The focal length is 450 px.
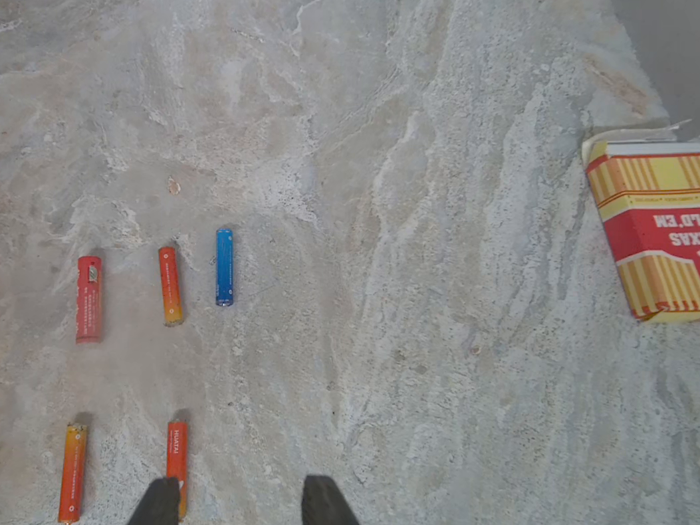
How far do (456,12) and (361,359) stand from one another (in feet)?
0.853

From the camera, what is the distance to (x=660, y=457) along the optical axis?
290 mm

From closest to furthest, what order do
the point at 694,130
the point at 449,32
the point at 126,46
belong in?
the point at 126,46 < the point at 449,32 < the point at 694,130

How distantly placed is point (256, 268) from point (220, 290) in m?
0.027

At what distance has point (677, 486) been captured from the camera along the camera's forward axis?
0.287 metres

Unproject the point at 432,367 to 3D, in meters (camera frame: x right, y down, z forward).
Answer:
(0.043, 0.055, 0.276)

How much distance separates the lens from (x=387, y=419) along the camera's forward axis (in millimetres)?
261

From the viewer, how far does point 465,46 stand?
0.357 m

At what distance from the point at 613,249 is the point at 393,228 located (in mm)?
132

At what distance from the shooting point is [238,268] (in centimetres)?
26.7

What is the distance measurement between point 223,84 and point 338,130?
0.290ft

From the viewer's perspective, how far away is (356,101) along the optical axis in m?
0.322

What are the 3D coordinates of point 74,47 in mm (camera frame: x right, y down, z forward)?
(-203, -149, 288)

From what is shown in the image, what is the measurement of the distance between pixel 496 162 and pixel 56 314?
0.973 feet

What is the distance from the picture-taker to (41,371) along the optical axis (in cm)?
22.3

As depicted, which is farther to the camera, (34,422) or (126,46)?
(126,46)

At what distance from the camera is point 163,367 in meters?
0.240

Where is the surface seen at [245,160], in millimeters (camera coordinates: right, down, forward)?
(-71, -63, 290)

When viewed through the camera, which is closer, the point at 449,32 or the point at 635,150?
the point at 635,150

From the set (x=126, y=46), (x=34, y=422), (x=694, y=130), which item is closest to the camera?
(x=34, y=422)

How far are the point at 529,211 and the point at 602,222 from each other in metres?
0.044

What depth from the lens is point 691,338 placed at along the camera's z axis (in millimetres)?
317
